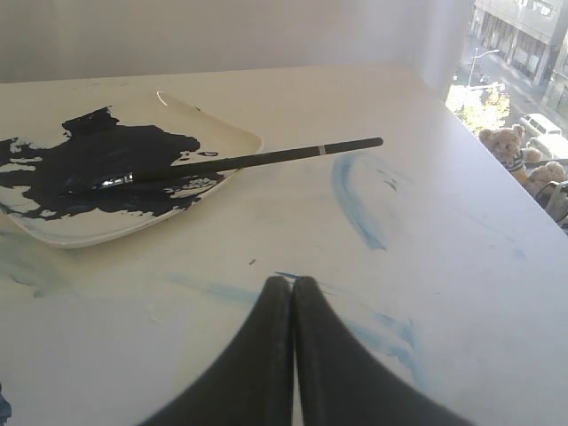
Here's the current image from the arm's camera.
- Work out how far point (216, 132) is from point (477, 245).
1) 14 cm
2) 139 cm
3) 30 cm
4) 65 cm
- 3
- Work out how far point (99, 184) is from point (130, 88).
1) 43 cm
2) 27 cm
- 2
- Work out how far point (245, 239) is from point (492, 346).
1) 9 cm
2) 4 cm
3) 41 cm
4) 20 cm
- 4
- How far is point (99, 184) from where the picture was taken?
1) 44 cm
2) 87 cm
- 1
